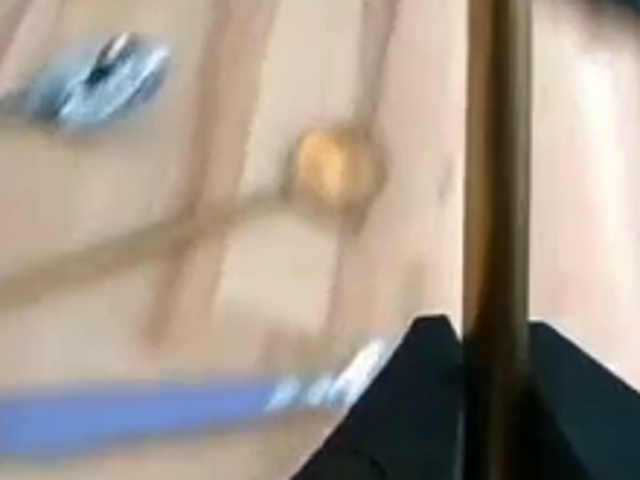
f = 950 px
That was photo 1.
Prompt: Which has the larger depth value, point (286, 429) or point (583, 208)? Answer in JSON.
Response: {"value": "point (583, 208)"}

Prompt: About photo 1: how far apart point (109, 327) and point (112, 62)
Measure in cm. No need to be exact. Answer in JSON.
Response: {"value_cm": 10}

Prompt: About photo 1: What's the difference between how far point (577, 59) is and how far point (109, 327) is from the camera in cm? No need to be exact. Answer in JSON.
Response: {"value_cm": 23}

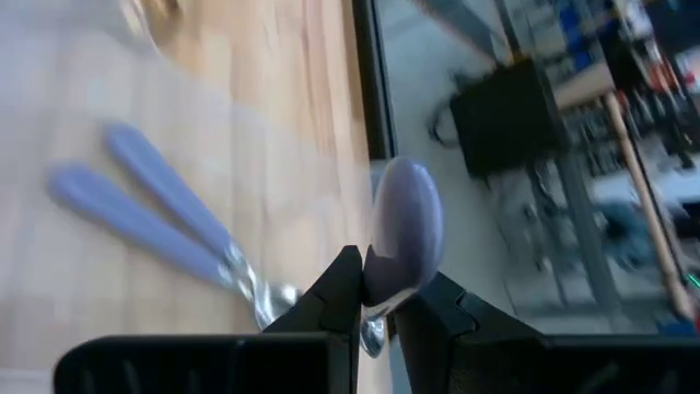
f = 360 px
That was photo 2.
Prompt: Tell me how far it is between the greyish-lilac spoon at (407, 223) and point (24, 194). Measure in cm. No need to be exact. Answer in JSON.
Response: {"value_cm": 17}

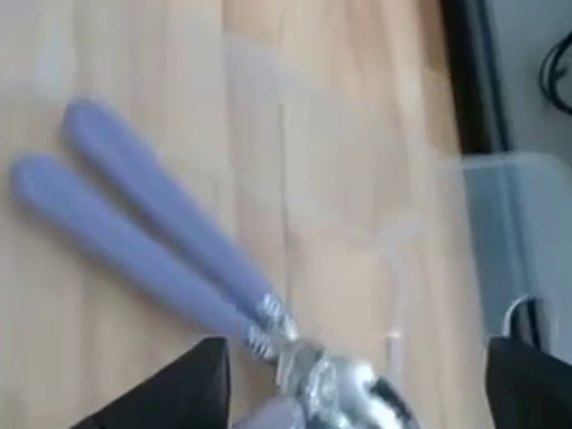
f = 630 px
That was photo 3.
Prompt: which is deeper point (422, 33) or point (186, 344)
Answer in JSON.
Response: {"value": "point (422, 33)"}

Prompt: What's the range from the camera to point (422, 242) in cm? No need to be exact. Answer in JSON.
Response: {"value_cm": 28}

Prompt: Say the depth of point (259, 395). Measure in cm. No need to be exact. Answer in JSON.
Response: {"value_cm": 21}

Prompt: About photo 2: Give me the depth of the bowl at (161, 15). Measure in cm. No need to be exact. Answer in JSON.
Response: {"value_cm": 20}

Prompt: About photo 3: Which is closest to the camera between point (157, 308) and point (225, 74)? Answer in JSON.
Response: {"value": "point (157, 308)"}

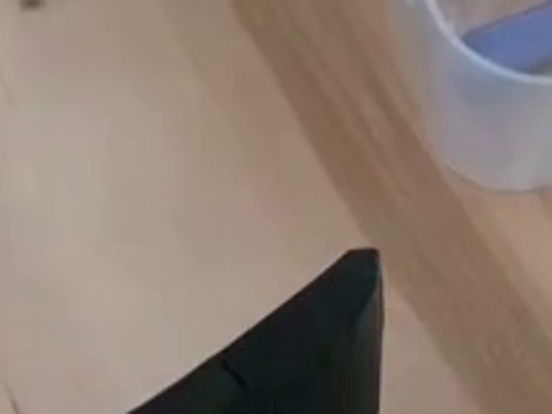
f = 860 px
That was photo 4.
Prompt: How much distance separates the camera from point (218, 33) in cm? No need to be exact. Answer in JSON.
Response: {"value_cm": 26}

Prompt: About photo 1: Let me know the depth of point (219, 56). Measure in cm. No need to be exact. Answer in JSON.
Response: {"value_cm": 39}

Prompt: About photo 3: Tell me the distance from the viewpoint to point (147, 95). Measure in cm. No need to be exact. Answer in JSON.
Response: {"value_cm": 22}

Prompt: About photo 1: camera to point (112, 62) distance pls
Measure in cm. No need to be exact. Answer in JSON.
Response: {"value_cm": 34}

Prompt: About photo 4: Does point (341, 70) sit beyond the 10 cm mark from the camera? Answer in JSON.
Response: {"value": true}

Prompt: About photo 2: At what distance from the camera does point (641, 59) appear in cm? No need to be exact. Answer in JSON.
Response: {"value_cm": 214}

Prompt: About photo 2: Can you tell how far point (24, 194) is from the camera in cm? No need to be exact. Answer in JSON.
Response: {"value_cm": 15}

